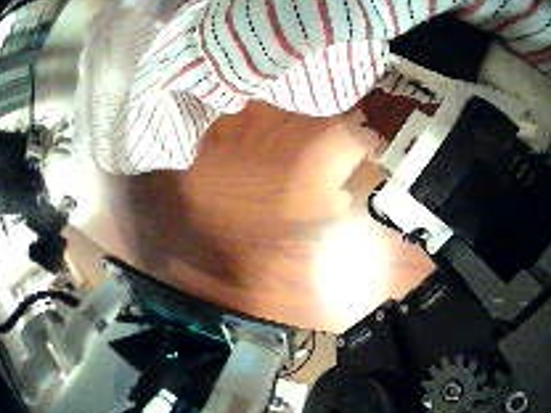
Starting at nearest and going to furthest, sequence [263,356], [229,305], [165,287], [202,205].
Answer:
[202,205] → [229,305] → [263,356] → [165,287]

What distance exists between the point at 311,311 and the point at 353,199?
13.9 cm

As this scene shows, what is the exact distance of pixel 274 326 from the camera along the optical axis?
1.111 feet

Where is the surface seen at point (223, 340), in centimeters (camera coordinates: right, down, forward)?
(-13.4, 31.5, 43.0)

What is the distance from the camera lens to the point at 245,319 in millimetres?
358

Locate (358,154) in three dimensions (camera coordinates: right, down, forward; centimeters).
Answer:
(5.6, -3.5, 12.4)

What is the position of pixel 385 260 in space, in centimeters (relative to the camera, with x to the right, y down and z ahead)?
(9.1, 4.8, 15.0)

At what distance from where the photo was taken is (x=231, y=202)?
178mm

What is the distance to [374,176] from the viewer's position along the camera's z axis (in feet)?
0.415

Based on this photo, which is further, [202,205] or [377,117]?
[202,205]

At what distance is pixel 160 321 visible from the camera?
1.736 ft

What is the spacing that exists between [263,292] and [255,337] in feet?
0.703

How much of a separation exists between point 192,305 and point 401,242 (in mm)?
429

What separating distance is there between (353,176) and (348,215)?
0.032m

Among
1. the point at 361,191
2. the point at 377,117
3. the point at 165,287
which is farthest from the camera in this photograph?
the point at 165,287

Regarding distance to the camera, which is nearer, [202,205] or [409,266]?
[409,266]

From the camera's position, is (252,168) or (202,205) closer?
(252,168)

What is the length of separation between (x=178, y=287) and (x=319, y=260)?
0.734 feet

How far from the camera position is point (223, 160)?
0.164m

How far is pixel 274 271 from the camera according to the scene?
0.196m

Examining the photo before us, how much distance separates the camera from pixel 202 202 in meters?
0.191

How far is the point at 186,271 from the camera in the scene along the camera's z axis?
0.251 m

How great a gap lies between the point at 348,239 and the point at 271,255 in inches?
2.90
